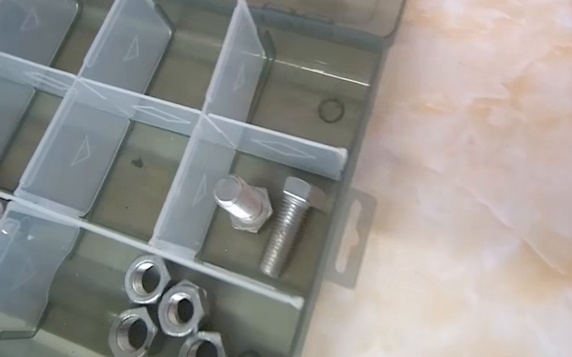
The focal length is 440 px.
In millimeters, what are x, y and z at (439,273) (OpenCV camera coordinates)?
(84, 48, 236)

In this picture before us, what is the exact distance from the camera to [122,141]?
289mm

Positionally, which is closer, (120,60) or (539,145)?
(539,145)

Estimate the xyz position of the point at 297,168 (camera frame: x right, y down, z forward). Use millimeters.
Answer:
(8, -6, 261)

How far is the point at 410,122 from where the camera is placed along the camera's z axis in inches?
10.21

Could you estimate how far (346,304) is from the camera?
242 millimetres

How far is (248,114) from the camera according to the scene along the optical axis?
10.81 inches

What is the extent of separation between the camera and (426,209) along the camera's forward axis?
24.5 centimetres

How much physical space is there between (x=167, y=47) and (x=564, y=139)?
0.833 feet

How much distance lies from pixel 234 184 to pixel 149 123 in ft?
0.32

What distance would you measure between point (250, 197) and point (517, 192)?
0.486 ft

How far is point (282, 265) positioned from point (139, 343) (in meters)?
0.09

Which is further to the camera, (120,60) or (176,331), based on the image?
(120,60)

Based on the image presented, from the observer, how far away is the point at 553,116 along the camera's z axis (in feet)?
0.80

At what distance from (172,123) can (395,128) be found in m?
0.13

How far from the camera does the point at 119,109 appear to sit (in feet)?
0.90

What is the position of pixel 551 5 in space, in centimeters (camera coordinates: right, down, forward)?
(17.2, -10.5, 26.0)

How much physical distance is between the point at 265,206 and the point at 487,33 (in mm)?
172

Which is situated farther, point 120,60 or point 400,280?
point 120,60

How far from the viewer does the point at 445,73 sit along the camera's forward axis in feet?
0.86

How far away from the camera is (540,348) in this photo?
217 millimetres
